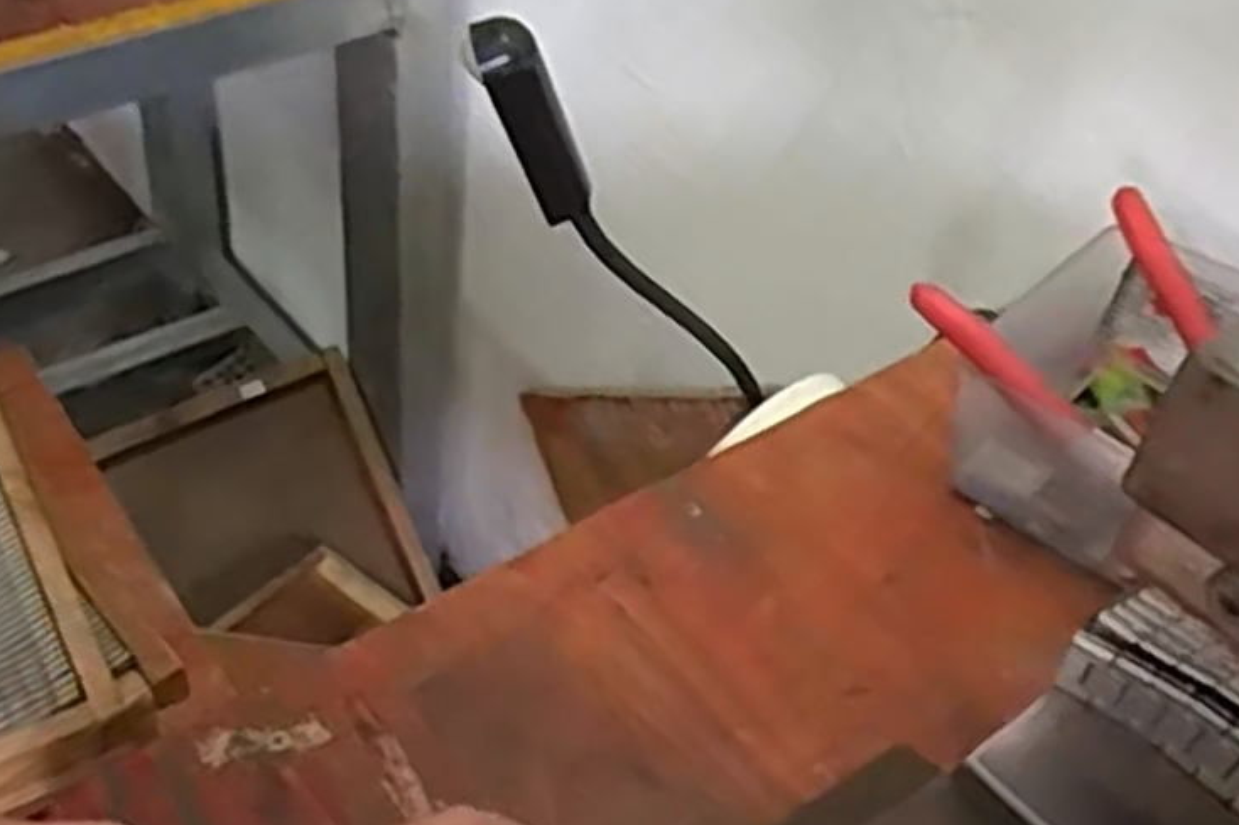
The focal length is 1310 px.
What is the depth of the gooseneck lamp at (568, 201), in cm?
46.0
